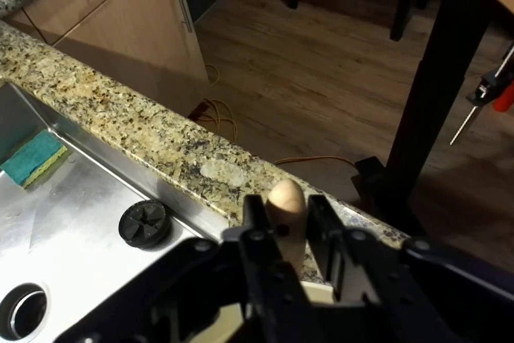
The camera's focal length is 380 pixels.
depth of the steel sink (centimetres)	68
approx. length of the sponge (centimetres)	11
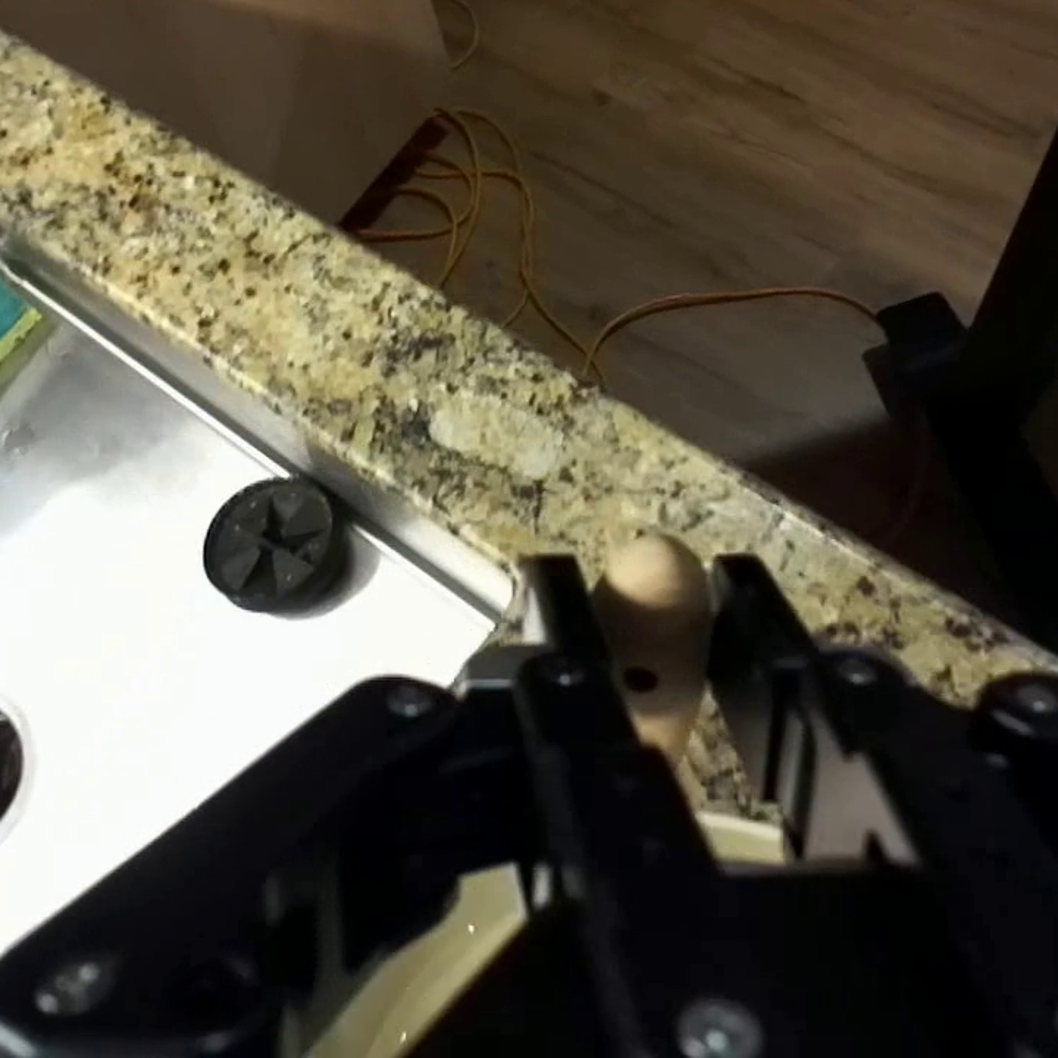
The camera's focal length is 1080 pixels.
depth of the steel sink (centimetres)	65
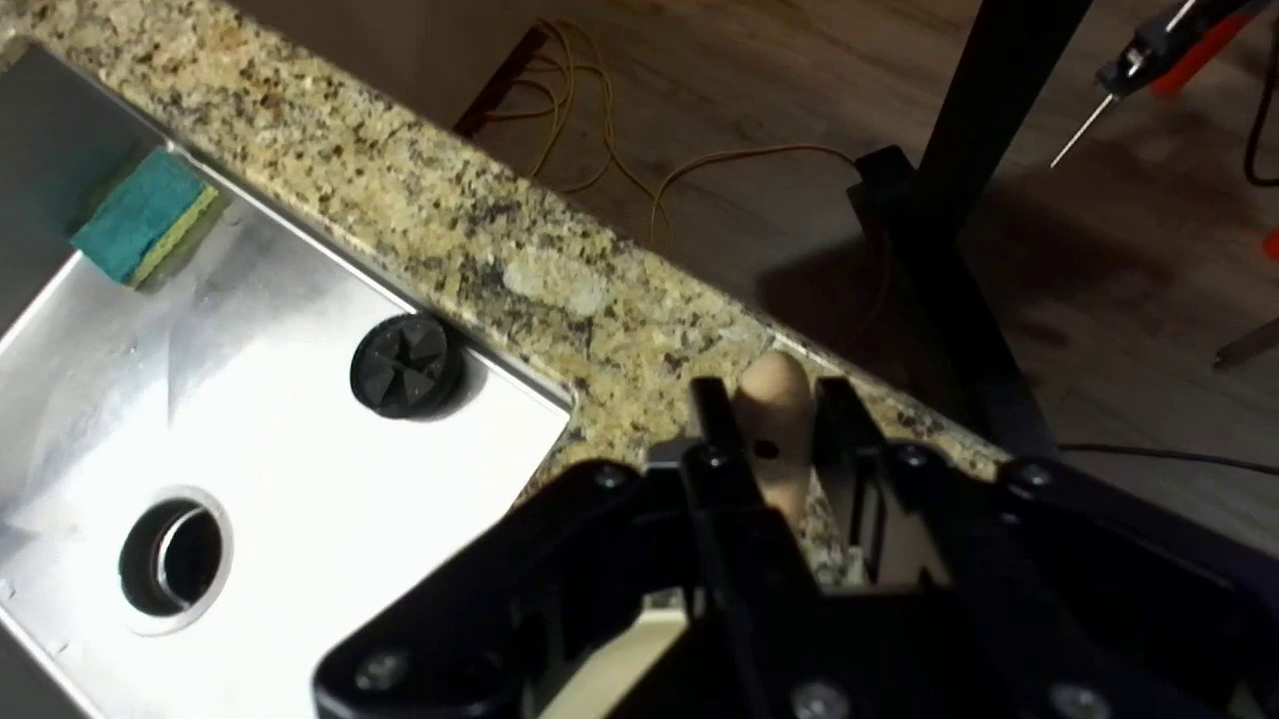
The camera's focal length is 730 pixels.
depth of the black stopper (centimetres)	56
